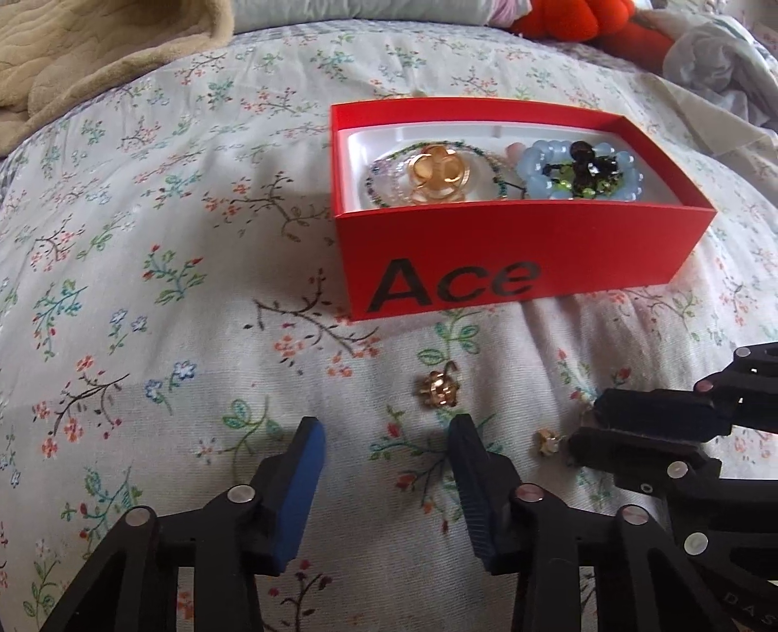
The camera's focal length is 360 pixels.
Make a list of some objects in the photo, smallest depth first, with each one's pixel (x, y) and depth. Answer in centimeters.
- red box: [397, 261], 12.4 cm
- gold ring: [440, 389], 13.2 cm

